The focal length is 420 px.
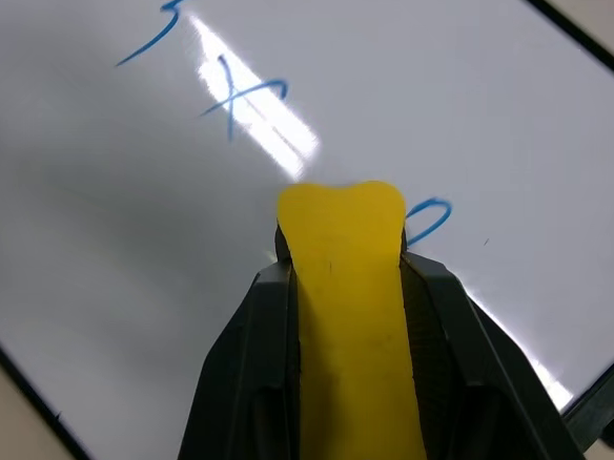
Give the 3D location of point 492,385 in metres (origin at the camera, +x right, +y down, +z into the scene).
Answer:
(0.027, 0.023, 0.061)

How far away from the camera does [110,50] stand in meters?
0.14

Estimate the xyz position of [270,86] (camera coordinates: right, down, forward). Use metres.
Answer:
(-0.012, -0.048, 0.139)

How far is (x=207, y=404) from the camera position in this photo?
0.197 ft

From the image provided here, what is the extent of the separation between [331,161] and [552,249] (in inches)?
2.92

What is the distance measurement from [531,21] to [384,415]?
133mm

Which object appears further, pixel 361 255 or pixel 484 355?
pixel 361 255

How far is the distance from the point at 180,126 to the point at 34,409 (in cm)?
10.2

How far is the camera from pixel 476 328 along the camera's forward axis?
0.07 metres

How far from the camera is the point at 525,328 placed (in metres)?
0.12

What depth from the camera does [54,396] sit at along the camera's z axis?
13.0cm

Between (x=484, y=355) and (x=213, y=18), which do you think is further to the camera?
(x=213, y=18)

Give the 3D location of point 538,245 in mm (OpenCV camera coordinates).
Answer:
(72, 5, 128)

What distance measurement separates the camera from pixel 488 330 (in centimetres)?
6.9

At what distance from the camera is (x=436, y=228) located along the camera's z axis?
13.1cm

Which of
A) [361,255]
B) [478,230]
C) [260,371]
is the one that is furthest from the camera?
[478,230]

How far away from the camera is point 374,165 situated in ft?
0.44

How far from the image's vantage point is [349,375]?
0.09m

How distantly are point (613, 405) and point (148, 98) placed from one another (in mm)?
175

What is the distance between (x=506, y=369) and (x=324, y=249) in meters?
0.05

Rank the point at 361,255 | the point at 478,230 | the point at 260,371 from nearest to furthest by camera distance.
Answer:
the point at 260,371 → the point at 361,255 → the point at 478,230

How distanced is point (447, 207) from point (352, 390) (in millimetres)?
71
